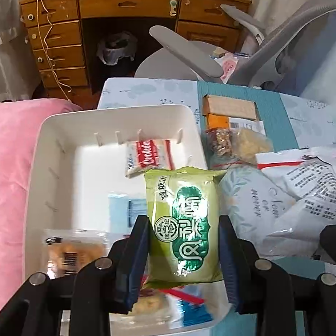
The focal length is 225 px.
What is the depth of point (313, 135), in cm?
48.2
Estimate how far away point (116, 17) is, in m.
0.907
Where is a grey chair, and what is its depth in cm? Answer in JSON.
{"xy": [257, 57], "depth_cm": 50.4}
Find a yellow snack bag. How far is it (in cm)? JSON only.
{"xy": [250, 145], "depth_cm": 38.2}
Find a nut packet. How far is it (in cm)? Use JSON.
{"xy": [221, 143], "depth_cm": 38.8}
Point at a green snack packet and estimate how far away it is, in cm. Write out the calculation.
Location: (183, 227)
Edges: (152, 228), (218, 225)
Apparent size = √((218 − 152)² + (228 − 225)²) = 66 px
Actual size ≈ 3.4 cm
Depth = focal length × actual size / apparent size = 225 × 3.4 / 66 = 11.6 cm
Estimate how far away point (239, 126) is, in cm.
42.7
